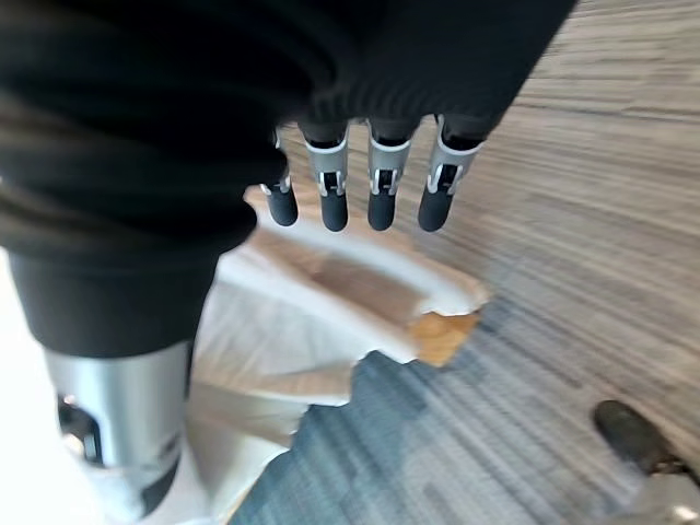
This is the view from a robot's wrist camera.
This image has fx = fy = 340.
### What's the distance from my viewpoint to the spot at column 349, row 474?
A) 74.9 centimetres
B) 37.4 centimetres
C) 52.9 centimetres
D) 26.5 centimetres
A

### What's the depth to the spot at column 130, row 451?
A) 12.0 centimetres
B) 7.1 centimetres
B

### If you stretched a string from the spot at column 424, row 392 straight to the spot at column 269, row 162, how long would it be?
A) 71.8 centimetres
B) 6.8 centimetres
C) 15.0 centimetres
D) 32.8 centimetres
A

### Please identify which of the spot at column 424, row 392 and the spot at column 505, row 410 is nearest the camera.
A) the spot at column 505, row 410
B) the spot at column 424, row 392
A

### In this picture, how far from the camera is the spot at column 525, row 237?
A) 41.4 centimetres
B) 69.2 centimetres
B

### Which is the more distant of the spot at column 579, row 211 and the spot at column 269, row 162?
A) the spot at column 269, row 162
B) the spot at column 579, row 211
B

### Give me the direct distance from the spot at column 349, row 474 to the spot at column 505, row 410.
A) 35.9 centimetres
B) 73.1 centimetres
A

